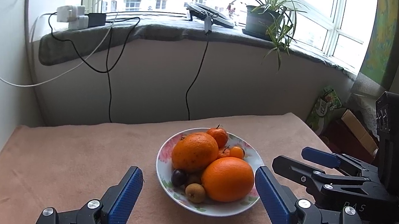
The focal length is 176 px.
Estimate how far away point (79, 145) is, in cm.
28.2
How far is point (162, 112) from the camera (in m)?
0.530
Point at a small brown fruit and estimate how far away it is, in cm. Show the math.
Position in the image: (194, 192)
Opposite edges: (185, 195), (205, 190)
Size in the image = sqrt((205 - 185)^2 + (195 - 190)^2) = 21 px
True size ≈ 2.6 cm
Depth = focal length * true size / size in the image = 176 * 2.6 / 21 = 21.8 cm
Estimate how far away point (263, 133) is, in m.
0.408
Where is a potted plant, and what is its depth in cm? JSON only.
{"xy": [262, 18], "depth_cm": 49.7}
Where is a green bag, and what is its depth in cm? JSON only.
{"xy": [323, 109], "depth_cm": 72.0}
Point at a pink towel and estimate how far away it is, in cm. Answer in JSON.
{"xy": [60, 160], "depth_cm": 24.3}
